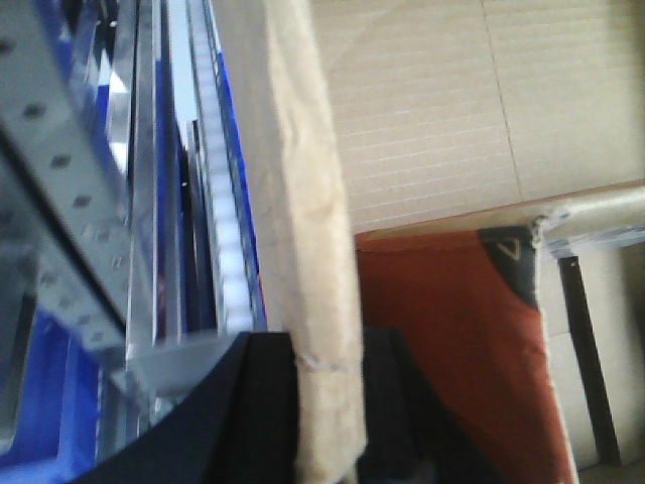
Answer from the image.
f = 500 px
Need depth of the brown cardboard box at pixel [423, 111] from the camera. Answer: 28cm.
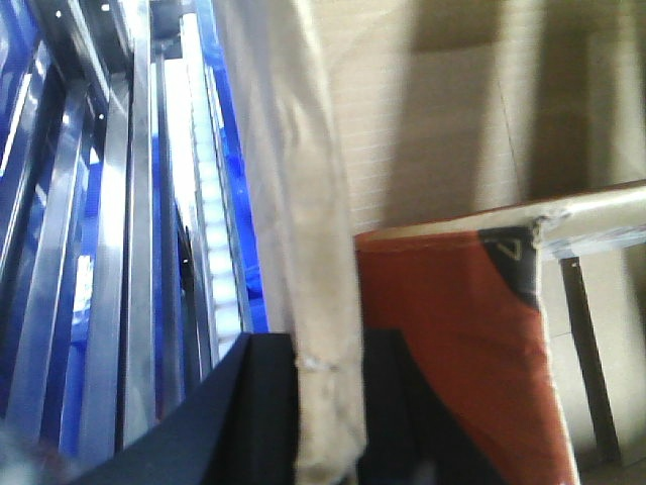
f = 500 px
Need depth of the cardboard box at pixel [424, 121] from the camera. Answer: 29cm.
